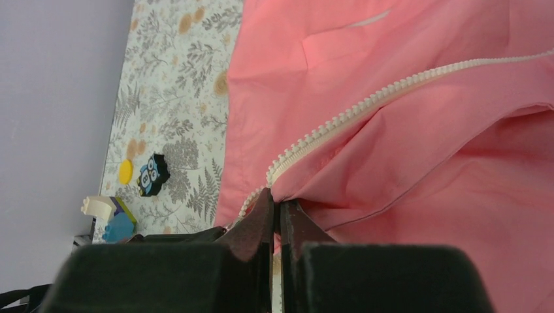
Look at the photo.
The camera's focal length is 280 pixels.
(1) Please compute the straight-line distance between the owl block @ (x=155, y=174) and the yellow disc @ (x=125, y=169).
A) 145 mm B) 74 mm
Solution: A
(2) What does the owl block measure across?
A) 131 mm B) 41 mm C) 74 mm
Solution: C
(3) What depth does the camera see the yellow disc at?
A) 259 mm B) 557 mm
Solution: B
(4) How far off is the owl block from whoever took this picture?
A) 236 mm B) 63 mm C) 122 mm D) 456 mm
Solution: D
